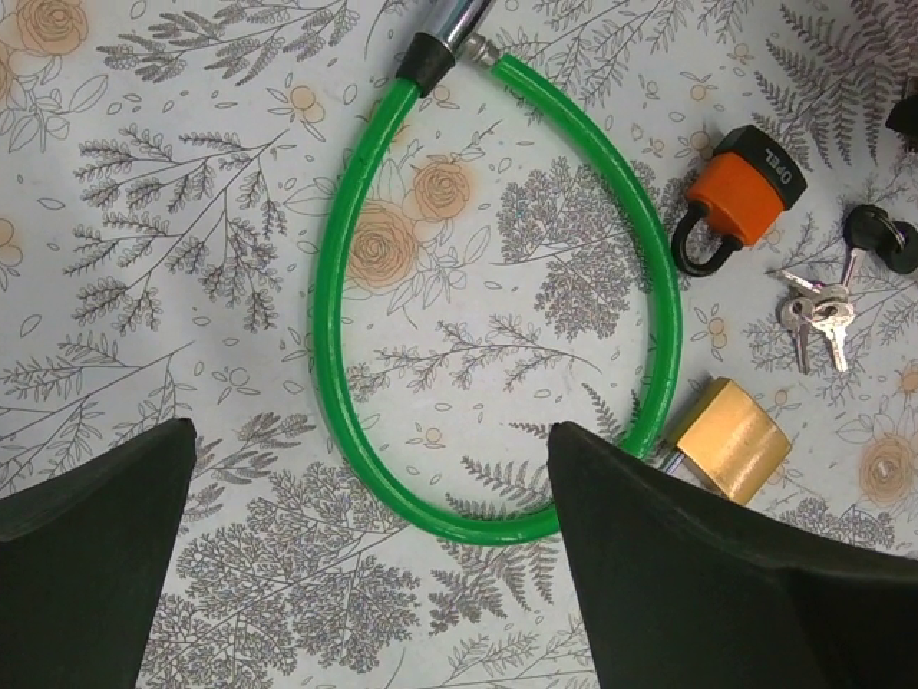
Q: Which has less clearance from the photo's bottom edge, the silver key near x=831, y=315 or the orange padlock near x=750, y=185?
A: The silver key
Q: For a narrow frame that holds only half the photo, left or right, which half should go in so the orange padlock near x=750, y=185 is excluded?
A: Left
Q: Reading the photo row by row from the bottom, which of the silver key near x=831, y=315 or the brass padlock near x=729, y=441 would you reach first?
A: The brass padlock
